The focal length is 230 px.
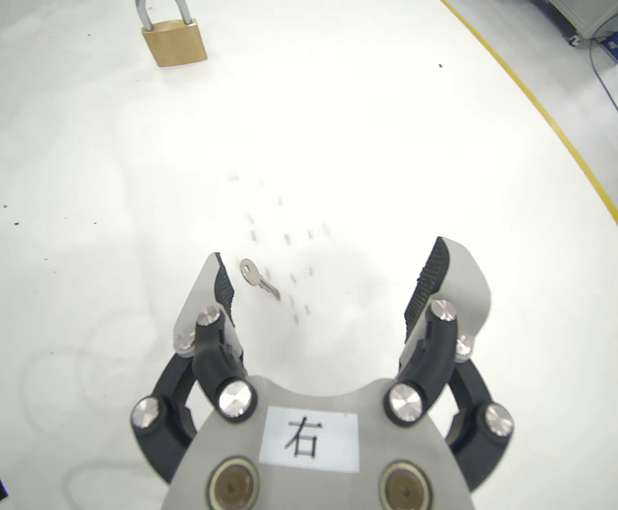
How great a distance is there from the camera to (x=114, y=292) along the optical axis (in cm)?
15.8

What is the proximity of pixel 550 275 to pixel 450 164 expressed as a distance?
125mm

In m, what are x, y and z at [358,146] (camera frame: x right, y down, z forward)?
(0.043, -0.081, 0.195)

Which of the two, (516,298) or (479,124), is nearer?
(516,298)

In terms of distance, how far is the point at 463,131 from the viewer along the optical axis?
207 millimetres

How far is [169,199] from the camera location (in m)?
0.174

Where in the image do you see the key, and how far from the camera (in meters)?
[258,279], 0.165 meters

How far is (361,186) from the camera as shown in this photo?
0.611ft

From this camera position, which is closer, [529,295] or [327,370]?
[327,370]

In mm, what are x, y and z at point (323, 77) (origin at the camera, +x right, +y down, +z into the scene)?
(15, -150, 209)

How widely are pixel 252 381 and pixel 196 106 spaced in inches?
8.48

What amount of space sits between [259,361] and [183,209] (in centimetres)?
12.3

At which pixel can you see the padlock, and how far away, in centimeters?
(175,41), 18.7 centimeters

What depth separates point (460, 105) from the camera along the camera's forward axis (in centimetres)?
21.4

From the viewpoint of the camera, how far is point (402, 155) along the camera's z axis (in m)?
0.196

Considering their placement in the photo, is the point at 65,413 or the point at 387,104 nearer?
the point at 65,413

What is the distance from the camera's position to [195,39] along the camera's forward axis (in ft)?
0.627

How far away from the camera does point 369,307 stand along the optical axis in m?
0.166
